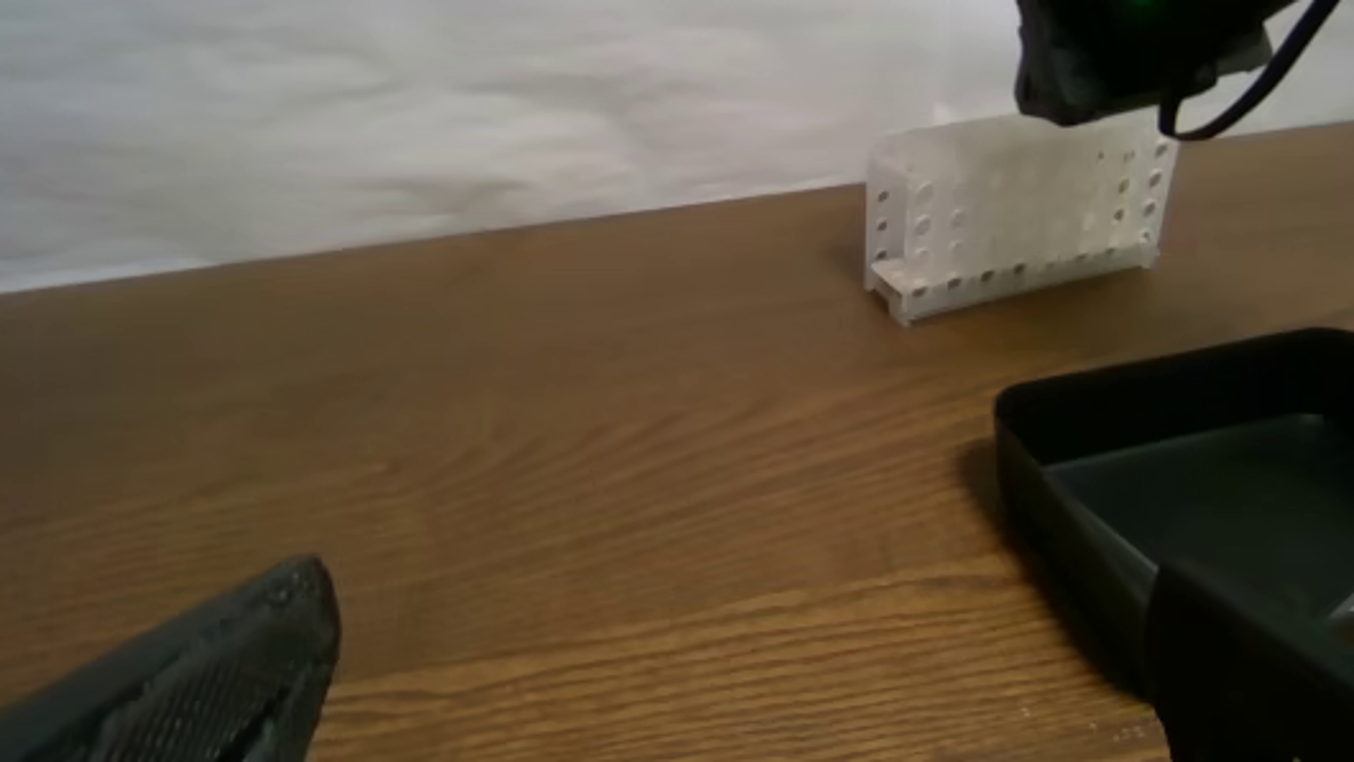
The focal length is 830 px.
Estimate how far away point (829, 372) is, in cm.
44.4
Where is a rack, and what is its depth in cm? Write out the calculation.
Pixel: (1020, 223)
Opposite edges: (863, 238), (1174, 164)
Span in the image = √((1174 − 863)² + (238 − 164)²) = 320 px
Real span ≈ 18.9 cm
Distance = focal length × real span / span in the image = 830 × 18.9 / 320 = 49.0 cm
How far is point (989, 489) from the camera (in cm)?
36.1
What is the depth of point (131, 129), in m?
0.55
